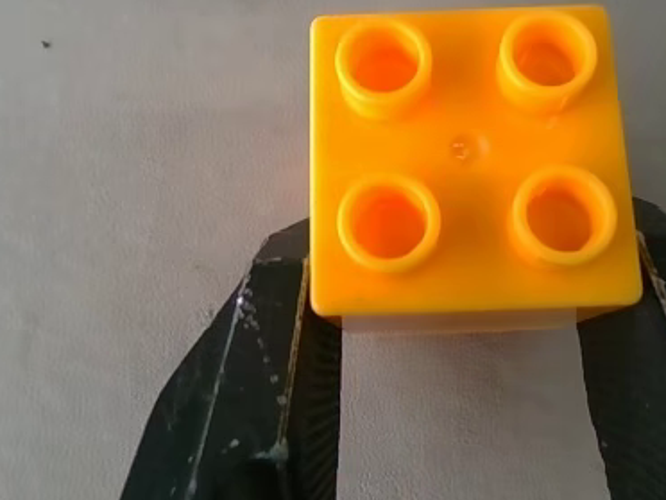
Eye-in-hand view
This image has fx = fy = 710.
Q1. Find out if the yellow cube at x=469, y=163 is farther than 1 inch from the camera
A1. Yes

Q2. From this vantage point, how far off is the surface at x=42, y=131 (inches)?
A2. 4.9 inches or so.

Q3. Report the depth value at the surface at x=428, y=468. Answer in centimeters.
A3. Somewhere near 10.4 centimeters.

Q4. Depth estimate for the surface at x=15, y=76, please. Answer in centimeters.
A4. Somewhere near 12.7 centimeters.

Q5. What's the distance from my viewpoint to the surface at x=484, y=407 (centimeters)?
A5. Its depth is about 10.3 centimeters.

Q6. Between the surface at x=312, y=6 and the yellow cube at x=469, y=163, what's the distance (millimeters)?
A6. Close to 69 millimeters.

